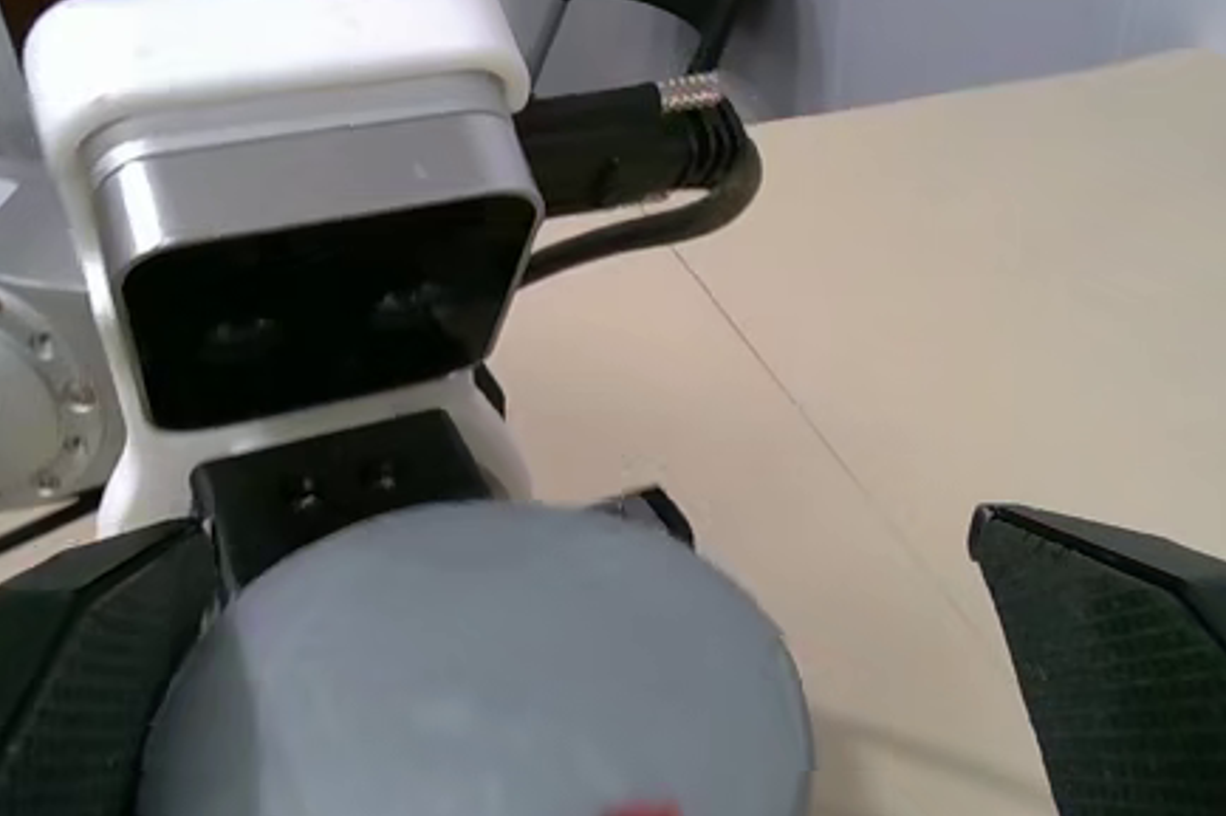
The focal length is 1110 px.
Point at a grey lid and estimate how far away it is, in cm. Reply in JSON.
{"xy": [422, 710], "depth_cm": 7.6}
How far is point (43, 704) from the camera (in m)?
0.065
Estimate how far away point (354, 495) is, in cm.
12.7
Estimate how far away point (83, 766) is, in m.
0.070
